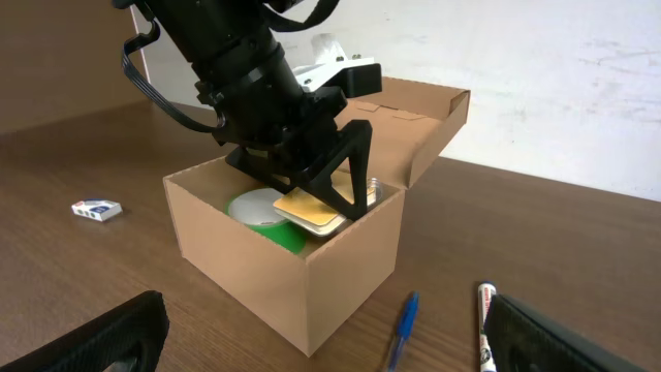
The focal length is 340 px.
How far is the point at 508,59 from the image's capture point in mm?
500

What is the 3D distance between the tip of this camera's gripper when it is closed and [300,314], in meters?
0.17

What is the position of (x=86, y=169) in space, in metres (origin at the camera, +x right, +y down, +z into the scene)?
(-0.416, -0.026, 0.573)

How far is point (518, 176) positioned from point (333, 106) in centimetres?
45.3

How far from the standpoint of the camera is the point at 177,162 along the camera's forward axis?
0.60m

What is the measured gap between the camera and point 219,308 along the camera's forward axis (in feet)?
1.03

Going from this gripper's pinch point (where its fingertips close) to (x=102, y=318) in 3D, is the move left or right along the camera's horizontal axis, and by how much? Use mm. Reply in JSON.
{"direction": "left", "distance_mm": 50}

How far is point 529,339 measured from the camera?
2.97 inches

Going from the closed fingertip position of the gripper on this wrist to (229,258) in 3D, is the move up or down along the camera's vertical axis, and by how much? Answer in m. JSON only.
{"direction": "down", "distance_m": 0.029}

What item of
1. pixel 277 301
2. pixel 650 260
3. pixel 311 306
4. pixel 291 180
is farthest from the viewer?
pixel 650 260

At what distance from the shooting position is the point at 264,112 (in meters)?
0.22

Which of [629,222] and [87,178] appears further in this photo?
[87,178]

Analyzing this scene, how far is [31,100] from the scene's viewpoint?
2.507ft

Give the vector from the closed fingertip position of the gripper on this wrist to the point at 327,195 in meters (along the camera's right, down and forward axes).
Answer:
(0.001, -0.027, 0.134)

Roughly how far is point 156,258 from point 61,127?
0.62 metres

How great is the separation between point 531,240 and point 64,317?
0.50 m

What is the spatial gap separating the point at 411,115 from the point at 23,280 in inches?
18.31

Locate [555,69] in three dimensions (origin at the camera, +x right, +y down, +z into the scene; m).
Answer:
(0.327, -0.165, 0.477)

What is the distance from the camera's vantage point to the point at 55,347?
0.06 m

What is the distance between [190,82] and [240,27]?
0.79 metres

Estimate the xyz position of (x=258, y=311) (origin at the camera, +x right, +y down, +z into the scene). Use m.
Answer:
(-0.061, 0.113, 0.298)

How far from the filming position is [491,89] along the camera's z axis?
52.9 cm

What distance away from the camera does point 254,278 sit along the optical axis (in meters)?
0.28

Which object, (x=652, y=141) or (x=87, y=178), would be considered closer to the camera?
(x=652, y=141)

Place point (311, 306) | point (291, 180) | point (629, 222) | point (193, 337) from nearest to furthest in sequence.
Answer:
point (291, 180)
point (311, 306)
point (193, 337)
point (629, 222)

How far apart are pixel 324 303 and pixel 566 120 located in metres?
0.47
